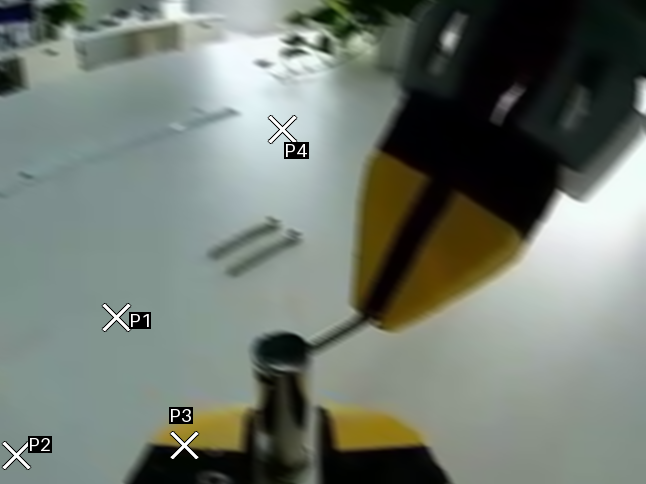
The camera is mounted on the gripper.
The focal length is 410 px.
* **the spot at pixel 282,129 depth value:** 41.7 centimeters.
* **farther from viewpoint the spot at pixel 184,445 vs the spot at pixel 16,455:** The spot at pixel 16,455.
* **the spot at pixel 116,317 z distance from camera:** 18.3 centimeters.
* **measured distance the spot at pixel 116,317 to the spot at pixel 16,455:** 8.7 centimeters.
